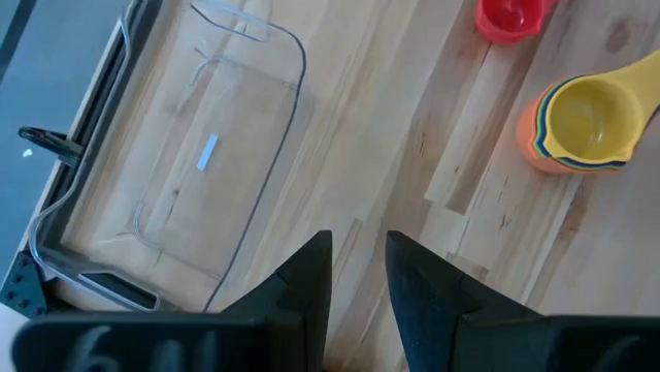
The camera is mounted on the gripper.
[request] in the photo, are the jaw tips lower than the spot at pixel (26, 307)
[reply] No.
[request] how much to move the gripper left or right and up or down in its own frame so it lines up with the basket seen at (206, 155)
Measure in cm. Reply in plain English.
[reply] The in-plane displacement from the gripper axis to the basket seen at (206, 155) amounts to 15.2 centimetres left and 3.7 centimetres down.
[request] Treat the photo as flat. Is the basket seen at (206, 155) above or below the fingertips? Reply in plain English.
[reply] The basket seen at (206, 155) appears above the fingertips in the photo.
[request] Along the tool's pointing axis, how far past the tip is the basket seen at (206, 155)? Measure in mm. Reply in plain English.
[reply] In the gripper's forward direction, the gap from the tips to the basket seen at (206, 155) measures 267 millimetres.
